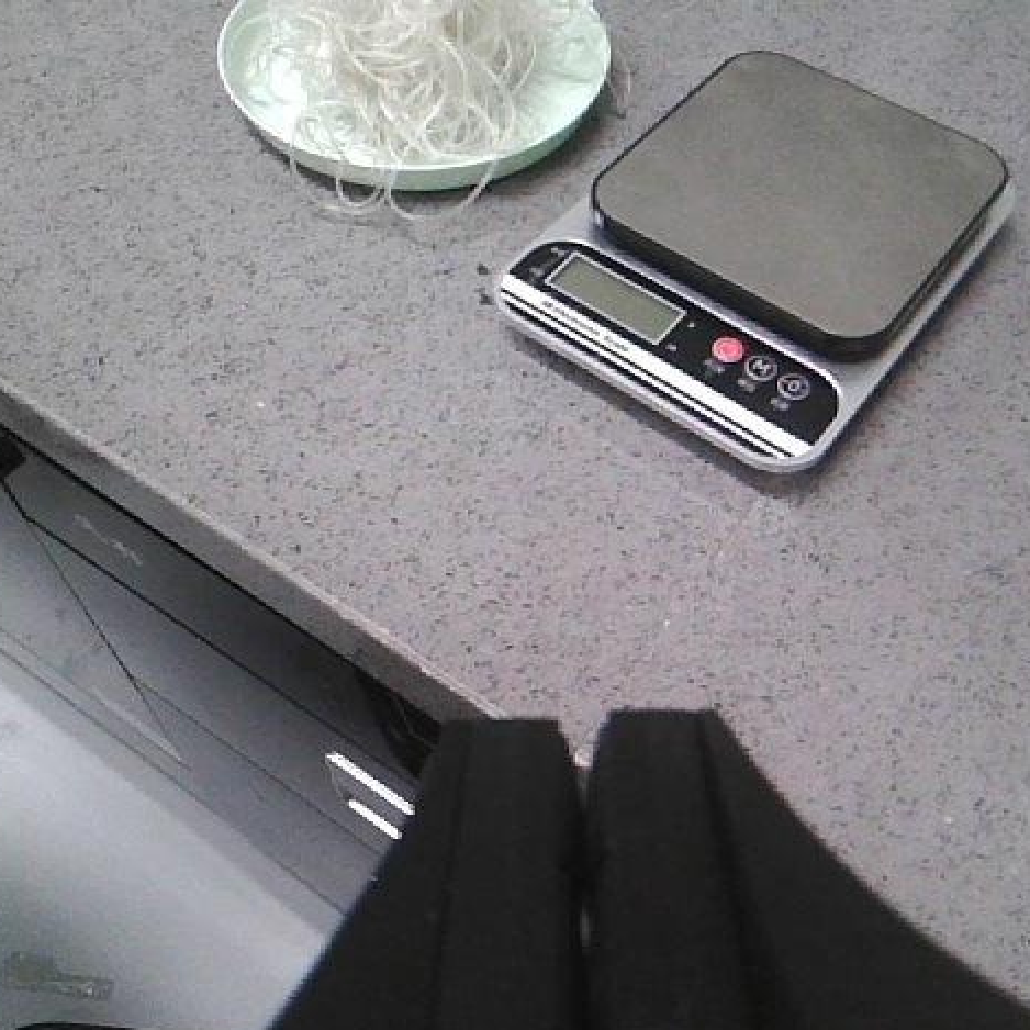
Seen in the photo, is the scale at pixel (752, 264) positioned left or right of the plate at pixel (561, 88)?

right

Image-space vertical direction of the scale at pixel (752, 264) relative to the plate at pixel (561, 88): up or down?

down

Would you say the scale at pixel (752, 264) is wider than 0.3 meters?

no

